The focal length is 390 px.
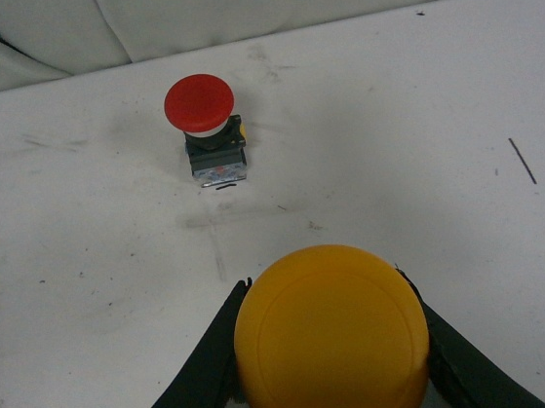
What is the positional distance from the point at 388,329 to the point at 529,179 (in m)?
0.253

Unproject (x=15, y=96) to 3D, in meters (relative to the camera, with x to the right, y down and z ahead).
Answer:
(-0.213, -0.089, 0.316)

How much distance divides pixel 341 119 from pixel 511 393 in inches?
9.78

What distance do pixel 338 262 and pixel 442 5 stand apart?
346mm

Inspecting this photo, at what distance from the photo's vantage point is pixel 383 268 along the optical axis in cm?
7.7

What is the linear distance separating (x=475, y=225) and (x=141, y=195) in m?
0.228

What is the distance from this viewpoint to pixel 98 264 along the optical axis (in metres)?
0.256

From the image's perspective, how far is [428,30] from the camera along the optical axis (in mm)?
324

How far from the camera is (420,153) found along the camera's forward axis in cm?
27.8

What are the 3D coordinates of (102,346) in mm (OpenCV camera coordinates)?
(-103, 87, 235)

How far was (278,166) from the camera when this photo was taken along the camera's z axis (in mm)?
279

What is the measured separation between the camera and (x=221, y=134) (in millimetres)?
225

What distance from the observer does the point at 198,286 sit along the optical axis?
247 millimetres

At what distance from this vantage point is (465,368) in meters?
0.068

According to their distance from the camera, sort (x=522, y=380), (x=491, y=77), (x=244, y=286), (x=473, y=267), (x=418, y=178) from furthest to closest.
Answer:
(x=491, y=77)
(x=418, y=178)
(x=473, y=267)
(x=522, y=380)
(x=244, y=286)

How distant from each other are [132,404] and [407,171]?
0.750ft

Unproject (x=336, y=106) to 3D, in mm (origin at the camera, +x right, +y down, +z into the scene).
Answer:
(49, -75, 297)

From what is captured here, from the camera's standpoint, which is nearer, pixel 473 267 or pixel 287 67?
pixel 473 267

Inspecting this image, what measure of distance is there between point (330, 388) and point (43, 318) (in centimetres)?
23.7

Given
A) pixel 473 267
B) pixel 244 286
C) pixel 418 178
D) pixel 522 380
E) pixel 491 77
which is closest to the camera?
pixel 244 286

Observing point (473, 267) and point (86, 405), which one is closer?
point (86, 405)

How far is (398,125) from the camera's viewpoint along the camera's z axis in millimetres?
288

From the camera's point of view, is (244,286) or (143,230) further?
(143,230)
